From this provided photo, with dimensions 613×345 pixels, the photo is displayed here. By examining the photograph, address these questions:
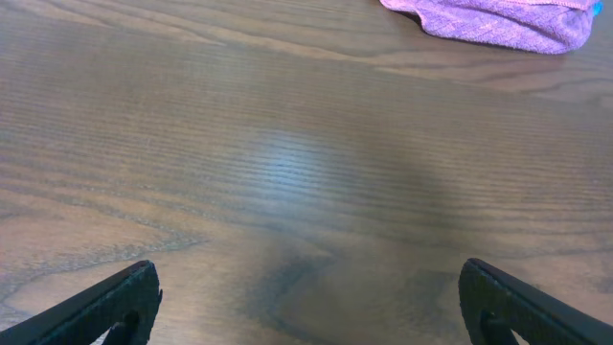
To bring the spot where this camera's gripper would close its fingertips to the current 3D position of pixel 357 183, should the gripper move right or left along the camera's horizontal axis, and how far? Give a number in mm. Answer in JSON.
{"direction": "right", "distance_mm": 38}

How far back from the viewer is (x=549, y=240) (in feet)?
0.697

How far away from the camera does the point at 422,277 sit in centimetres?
19.0

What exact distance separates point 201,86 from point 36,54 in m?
0.137

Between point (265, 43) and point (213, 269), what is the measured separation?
20.5 cm

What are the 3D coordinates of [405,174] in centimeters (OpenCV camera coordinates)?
(7.5, 0.3, 22.7)

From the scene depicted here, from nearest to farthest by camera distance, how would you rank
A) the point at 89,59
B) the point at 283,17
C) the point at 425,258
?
the point at 425,258, the point at 89,59, the point at 283,17

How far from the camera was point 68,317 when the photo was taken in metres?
0.063

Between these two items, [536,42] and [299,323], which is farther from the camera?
[536,42]

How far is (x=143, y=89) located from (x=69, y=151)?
0.228ft

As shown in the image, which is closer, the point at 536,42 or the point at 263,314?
the point at 263,314

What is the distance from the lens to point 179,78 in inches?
9.95

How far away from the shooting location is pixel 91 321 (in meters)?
0.068

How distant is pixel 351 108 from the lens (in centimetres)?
25.5

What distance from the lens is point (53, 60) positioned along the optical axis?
248 millimetres

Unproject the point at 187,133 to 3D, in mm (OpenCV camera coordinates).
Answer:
(-85, -27, 226)

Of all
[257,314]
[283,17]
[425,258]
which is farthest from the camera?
[283,17]

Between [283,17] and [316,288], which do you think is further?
[283,17]

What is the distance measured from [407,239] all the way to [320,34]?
8.21 inches

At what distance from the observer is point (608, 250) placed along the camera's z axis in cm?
21.3

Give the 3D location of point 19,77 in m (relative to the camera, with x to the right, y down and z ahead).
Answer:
(-0.218, -0.072, 0.236)

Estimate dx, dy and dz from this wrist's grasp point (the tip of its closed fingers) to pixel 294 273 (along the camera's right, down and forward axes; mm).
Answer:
(-5, 25, 88)

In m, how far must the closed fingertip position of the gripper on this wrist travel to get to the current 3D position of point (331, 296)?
0.094

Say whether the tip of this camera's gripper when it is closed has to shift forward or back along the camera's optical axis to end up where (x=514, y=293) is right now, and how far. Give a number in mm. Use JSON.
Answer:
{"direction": "back", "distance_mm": 24}

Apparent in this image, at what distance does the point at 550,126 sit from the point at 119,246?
1.139ft

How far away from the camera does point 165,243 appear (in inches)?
7.24

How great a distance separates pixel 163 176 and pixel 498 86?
301 millimetres
